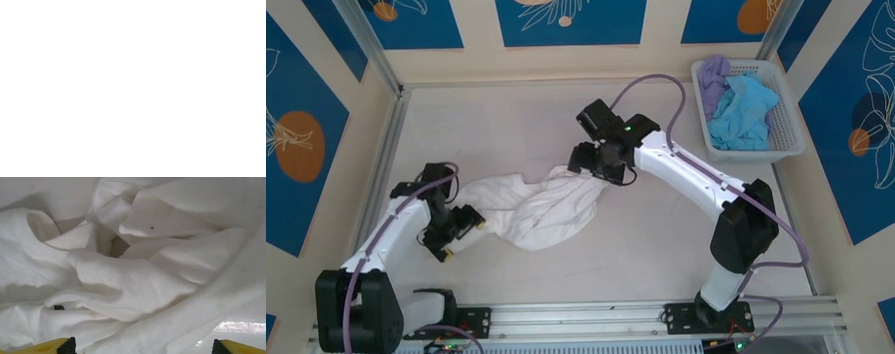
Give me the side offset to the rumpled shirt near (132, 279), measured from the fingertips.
0.8 centimetres left
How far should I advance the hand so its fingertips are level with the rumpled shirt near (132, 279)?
approx. 5.7 centimetres
